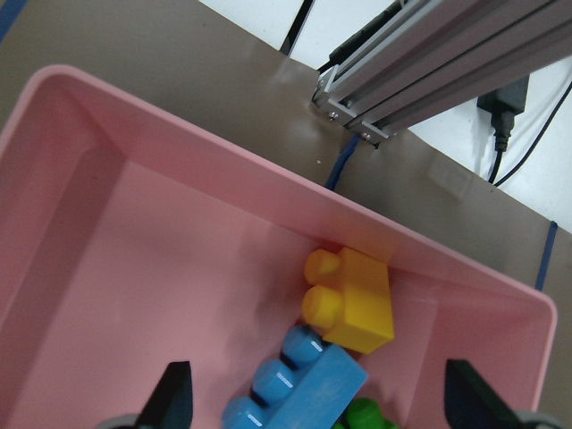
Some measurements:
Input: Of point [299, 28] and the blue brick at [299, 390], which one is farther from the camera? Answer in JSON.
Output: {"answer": "point [299, 28]"}
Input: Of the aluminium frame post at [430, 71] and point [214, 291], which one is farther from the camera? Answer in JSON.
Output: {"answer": "point [214, 291]"}
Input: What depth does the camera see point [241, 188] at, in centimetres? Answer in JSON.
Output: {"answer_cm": 26.4}
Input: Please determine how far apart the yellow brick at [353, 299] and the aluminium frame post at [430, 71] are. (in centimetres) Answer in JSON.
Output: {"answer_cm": 15.9}
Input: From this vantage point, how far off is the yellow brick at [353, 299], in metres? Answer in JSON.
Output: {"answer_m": 0.293}
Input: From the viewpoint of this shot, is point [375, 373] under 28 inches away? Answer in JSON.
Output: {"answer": true}
